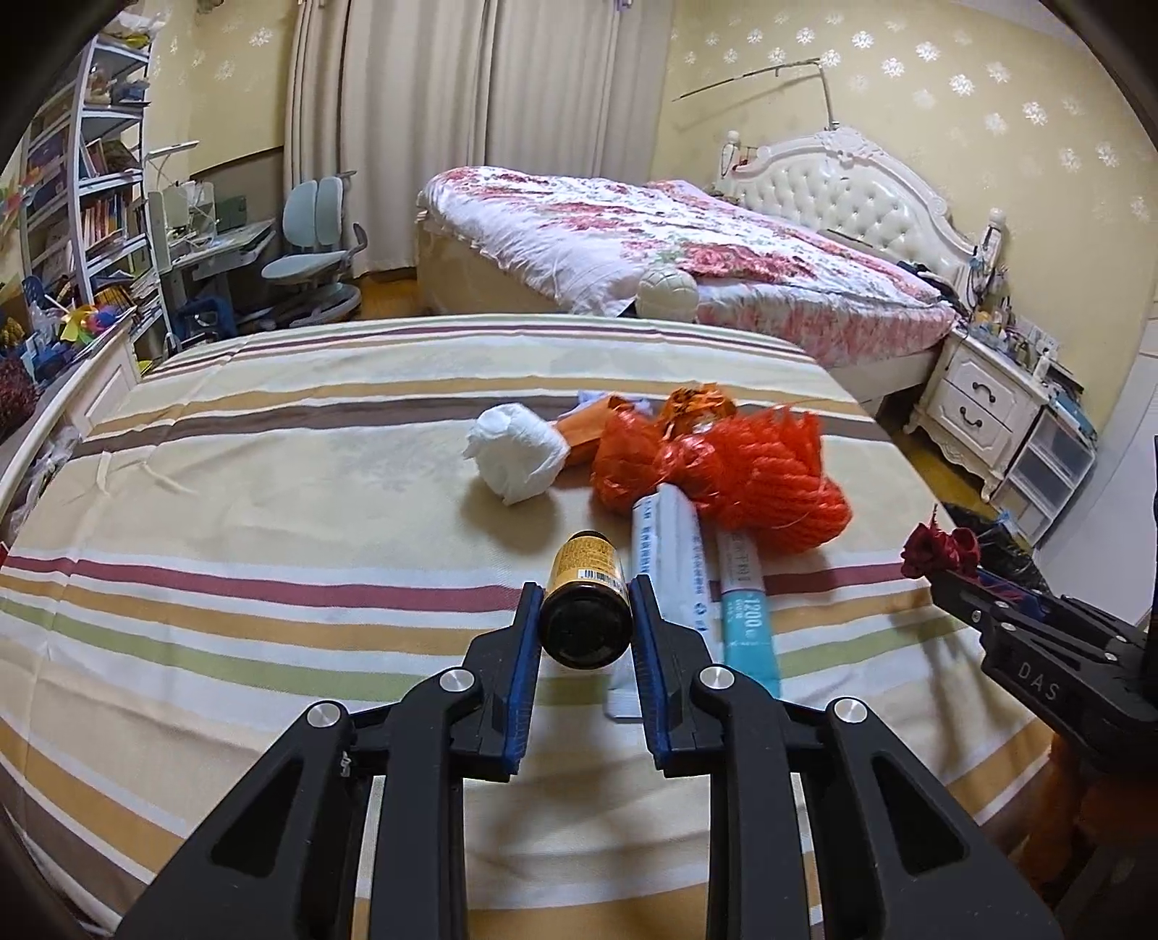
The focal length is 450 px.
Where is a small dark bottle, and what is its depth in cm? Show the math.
Location: (585, 618)
Endpoints: (541, 609), (627, 593)
Size in pixels = sqrt((627 - 541)^2 + (609 - 593)^2) = 87 px
Physical size: about 2.1 cm
Depth = focal length * physical size / size in pixels = 450 * 2.1 / 87 = 10.9 cm
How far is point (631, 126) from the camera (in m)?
2.362
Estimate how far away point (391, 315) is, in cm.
196.0
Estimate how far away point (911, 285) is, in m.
1.191
